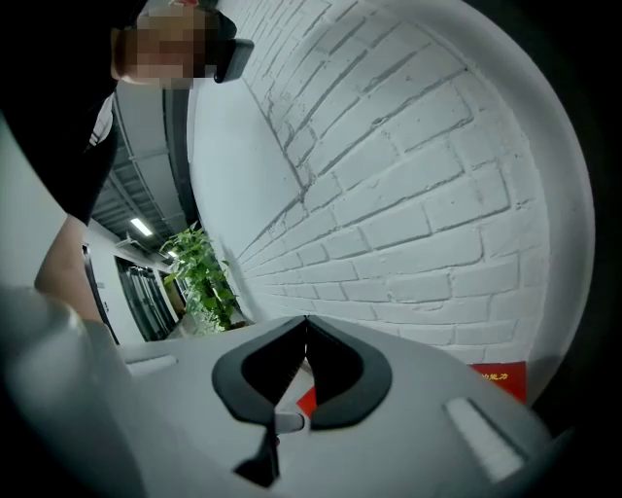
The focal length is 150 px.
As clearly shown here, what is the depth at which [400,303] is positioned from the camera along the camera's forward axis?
271 millimetres

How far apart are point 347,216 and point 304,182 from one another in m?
0.139

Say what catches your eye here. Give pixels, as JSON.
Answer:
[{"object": "box", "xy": [501, 378]}]

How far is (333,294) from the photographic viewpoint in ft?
1.377

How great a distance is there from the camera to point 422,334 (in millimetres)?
250

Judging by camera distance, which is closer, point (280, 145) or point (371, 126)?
point (371, 126)

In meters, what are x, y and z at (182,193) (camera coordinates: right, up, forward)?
(-2.968, 1.247, 2.639)

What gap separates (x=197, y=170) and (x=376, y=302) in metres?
2.219

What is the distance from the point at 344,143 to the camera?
0.771 ft

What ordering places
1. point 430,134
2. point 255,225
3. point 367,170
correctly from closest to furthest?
point 430,134 < point 367,170 < point 255,225

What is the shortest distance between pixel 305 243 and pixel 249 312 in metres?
1.783

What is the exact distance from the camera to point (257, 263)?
81.3cm

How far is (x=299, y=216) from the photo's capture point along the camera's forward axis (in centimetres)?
40.0

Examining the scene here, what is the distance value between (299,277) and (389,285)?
32.2cm

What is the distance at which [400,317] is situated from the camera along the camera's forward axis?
281mm

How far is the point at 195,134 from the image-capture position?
1.111 metres

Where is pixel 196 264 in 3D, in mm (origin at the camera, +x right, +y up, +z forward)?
(-942, -141, 1034)

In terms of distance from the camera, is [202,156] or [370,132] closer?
[370,132]
